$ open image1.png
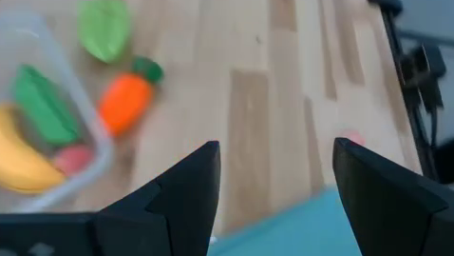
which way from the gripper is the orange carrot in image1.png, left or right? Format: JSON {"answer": "left"}
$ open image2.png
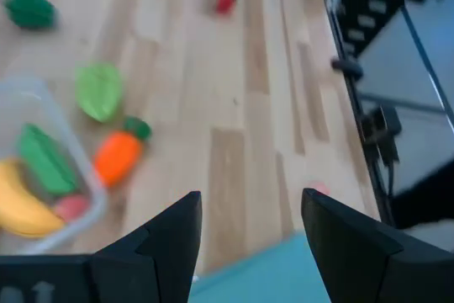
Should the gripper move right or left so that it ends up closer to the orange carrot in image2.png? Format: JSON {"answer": "left"}
